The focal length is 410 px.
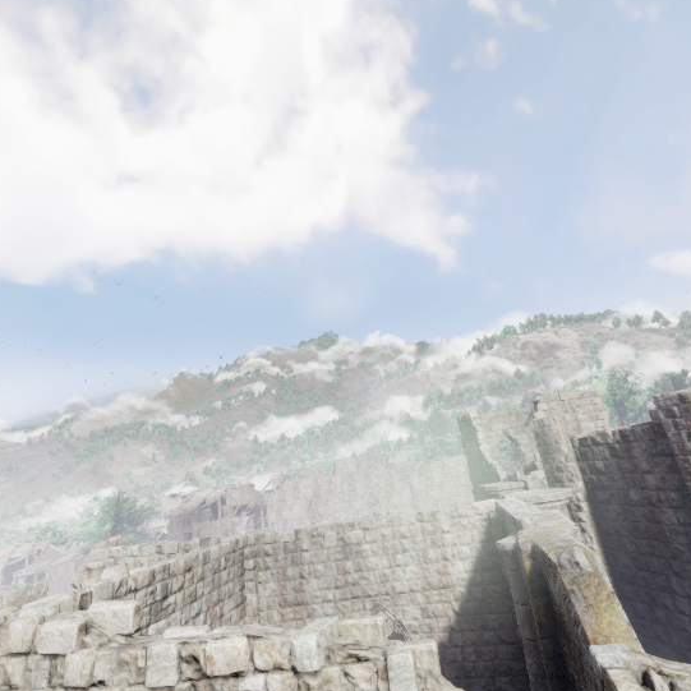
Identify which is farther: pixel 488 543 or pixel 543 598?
pixel 488 543

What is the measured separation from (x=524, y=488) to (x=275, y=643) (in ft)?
60.1

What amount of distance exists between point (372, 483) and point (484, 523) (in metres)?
40.5

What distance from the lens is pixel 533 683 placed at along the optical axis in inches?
335

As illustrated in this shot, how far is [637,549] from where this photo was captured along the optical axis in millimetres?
12488

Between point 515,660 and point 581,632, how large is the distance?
25.9 feet

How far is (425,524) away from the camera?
13959 mm

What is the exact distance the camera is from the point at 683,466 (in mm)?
10835

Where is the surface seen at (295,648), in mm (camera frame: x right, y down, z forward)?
(-615, 3841, 5230)

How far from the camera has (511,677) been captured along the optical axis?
40.6ft

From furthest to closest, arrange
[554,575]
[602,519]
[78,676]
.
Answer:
[602,519] → [554,575] → [78,676]

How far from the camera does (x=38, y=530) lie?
7998 cm

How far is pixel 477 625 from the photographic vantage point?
1292cm

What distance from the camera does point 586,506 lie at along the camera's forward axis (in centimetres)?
1390

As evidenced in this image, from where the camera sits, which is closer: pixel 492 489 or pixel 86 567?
pixel 86 567

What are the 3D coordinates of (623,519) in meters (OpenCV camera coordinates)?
(8.97, 5.64, 12.89)

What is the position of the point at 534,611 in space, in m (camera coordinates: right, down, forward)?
(3.89, 5.48, 8.31)

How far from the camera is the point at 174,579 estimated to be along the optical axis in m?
11.0

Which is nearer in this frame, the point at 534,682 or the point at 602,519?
the point at 534,682

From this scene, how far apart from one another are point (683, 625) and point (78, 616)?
15.0m

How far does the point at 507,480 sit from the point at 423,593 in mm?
10414

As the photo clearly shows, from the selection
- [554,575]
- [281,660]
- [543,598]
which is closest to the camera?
[281,660]

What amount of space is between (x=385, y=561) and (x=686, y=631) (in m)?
8.68
